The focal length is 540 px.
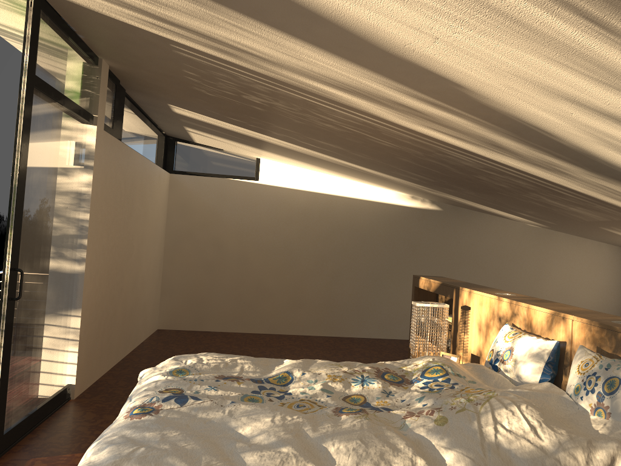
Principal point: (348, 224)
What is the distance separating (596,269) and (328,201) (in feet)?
13.1

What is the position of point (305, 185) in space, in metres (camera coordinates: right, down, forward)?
(-0.56, -0.52, 7.10)

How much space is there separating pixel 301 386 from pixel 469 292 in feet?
6.11

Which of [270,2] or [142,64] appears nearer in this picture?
[270,2]

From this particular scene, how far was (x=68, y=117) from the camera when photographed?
11.3 ft

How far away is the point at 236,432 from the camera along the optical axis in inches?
72.2

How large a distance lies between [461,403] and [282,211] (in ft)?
17.2

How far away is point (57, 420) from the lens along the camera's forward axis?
3414mm

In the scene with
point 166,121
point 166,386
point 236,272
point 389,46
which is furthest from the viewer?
point 236,272

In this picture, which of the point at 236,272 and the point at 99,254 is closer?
the point at 99,254

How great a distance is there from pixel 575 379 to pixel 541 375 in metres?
0.47

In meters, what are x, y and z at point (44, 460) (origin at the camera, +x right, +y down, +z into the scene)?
(-1.60, 1.24, 2.83)

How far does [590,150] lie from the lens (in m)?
3.46

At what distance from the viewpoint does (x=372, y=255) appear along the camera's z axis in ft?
23.7

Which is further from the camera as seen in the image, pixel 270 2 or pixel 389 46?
pixel 389 46

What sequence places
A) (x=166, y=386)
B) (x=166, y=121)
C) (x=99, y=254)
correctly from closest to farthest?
(x=166, y=386), (x=99, y=254), (x=166, y=121)

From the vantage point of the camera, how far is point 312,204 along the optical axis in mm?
7104

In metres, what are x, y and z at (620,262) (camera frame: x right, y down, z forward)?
(3.95, 0.54, 7.76)

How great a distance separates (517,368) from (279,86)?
90.4 inches

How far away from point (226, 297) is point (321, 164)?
7.01ft

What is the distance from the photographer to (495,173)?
15.7ft

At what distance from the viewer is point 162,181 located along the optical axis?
21.0 ft

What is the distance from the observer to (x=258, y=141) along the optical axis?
5879 millimetres
